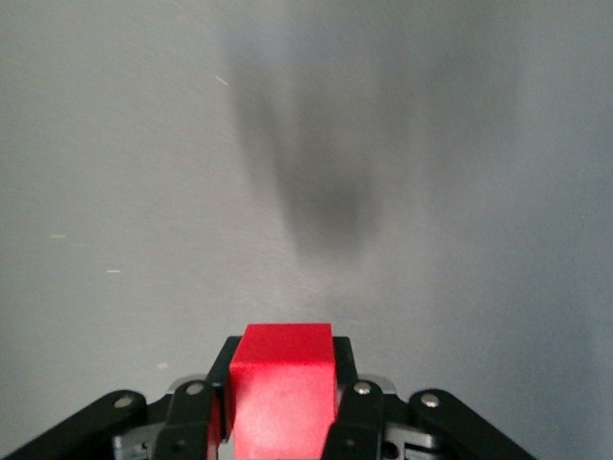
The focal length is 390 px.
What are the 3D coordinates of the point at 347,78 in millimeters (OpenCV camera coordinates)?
(20, -74, 188)

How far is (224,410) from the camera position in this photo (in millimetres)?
125

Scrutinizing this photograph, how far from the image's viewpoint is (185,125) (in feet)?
0.651

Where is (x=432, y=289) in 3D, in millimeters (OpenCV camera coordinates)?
(73, 34, 222)

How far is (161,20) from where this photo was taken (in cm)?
18.3

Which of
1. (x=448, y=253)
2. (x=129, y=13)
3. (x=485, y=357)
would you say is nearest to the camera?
(x=129, y=13)

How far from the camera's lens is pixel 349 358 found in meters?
0.140

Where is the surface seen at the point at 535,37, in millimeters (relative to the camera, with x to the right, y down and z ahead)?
(107, -90, 178)

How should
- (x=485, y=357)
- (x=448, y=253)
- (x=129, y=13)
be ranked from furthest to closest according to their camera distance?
(x=485, y=357) > (x=448, y=253) > (x=129, y=13)

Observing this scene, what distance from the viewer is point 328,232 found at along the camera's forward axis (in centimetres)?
21.4

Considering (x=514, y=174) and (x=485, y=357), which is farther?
(x=485, y=357)

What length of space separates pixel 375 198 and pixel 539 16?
0.112m

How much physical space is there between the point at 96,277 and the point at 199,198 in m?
0.083

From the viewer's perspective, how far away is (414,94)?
0.620 ft

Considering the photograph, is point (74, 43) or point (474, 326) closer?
point (74, 43)

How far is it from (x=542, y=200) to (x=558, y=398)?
133 mm

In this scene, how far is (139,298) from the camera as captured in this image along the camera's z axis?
0.232 m

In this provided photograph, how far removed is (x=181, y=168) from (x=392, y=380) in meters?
0.180

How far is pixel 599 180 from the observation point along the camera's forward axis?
0.648ft

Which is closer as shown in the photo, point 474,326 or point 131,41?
point 131,41

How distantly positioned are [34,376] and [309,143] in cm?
23.8

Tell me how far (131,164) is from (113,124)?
0.072ft

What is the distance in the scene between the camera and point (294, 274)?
222 mm
